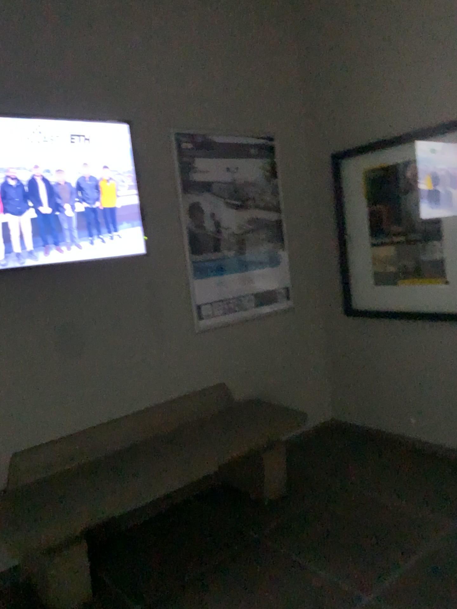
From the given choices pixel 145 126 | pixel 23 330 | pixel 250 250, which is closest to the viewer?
pixel 23 330

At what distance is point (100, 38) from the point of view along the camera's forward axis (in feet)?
8.93

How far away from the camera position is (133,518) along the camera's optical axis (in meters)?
2.82

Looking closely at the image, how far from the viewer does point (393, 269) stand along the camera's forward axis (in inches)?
129

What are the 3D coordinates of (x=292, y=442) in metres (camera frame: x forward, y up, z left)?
(3.61, -1.03, -0.46)

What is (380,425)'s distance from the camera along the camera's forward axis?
11.7 feet

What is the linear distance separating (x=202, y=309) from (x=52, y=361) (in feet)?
3.17

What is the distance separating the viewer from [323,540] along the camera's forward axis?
2465mm

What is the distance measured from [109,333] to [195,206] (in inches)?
36.7

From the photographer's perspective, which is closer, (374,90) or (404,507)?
(404,507)

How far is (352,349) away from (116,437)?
178 cm

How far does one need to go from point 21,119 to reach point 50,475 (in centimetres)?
172

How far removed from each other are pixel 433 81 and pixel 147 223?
181cm

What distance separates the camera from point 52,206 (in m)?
2.49

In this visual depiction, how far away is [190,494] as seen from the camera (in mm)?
3014

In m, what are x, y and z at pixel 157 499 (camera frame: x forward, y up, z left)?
(2.90, -1.15, 0.40)

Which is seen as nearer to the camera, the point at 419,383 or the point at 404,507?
the point at 404,507

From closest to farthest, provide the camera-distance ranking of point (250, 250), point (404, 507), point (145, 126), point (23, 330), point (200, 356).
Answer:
point (23, 330) < point (404, 507) < point (145, 126) < point (200, 356) < point (250, 250)

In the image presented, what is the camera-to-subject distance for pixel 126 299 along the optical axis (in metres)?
2.82

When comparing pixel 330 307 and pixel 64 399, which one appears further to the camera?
pixel 330 307

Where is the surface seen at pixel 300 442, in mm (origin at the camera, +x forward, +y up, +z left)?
(3623, -1031, -516)

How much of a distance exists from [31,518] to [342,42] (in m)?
3.23

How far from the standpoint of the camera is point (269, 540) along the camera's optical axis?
252 centimetres
